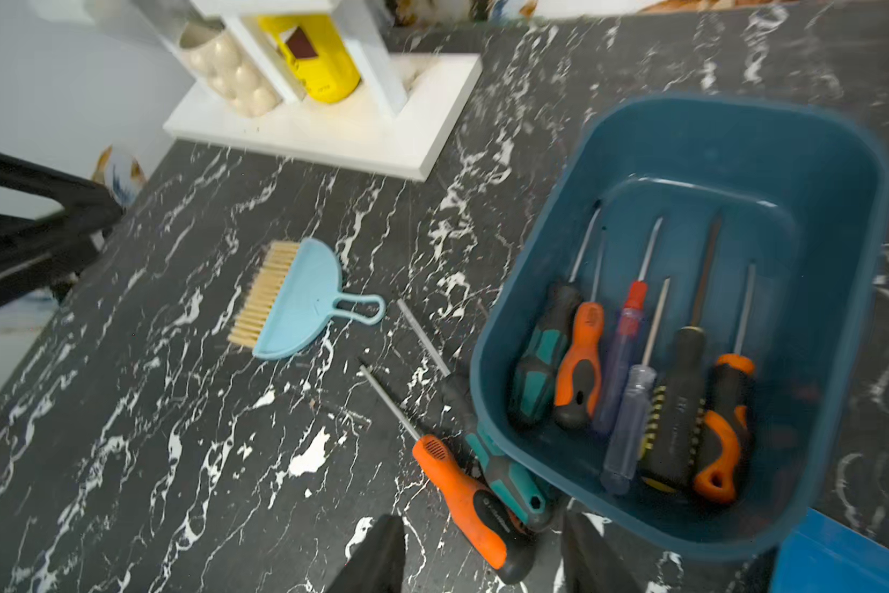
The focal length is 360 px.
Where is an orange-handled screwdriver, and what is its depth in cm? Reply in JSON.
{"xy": [493, 529], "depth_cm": 21.0}
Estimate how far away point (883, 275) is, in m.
0.228
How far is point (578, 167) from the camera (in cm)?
25.0
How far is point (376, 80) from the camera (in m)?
0.373
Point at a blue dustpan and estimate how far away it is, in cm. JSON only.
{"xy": [303, 310], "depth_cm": 34.9}
